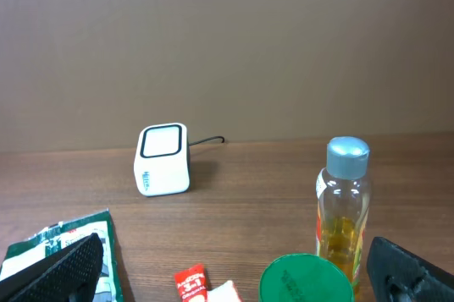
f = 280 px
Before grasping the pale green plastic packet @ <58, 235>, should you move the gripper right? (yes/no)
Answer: no
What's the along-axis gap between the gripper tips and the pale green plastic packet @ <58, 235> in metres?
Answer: about 0.227 m
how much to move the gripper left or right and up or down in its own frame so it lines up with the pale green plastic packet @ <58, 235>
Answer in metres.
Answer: left: 0.253 m; down: 0.201 m
